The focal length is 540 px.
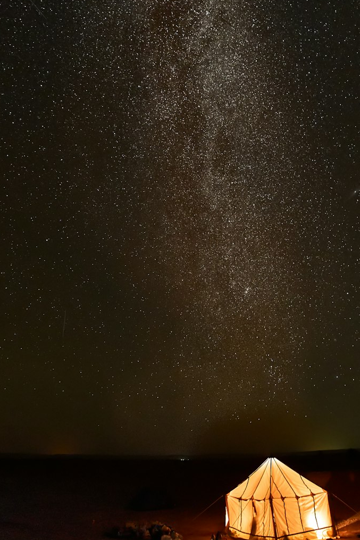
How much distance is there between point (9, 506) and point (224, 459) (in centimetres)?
2702

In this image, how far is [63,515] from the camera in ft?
54.0

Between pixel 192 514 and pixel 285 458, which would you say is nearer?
pixel 192 514

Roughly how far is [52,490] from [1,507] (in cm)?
457

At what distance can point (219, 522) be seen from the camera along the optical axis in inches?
597

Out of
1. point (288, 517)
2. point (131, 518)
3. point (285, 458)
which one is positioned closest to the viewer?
point (288, 517)

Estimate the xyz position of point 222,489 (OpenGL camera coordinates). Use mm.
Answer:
(1750, -8990, -22989)

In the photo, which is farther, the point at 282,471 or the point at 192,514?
the point at 192,514

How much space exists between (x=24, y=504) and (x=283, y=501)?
379 inches

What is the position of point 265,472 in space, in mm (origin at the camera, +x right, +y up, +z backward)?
(2105, -4938, -13594)

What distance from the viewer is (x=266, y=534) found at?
1254 cm

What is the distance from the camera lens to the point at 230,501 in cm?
1381

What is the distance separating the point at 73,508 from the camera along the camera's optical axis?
1770 cm

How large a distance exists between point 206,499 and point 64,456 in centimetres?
2314

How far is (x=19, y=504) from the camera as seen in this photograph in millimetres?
18374

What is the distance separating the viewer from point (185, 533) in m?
13.6

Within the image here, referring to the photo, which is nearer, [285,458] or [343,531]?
[343,531]

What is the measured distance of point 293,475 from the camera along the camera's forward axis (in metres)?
13.5

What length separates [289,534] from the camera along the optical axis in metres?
12.4

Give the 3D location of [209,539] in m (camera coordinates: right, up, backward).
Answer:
(0.68, -6.14, -12.86)

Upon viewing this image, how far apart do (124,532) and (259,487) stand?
10.8 feet

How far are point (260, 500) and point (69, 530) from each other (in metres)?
4.58

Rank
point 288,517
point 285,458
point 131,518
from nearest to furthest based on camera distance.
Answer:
1. point 288,517
2. point 131,518
3. point 285,458
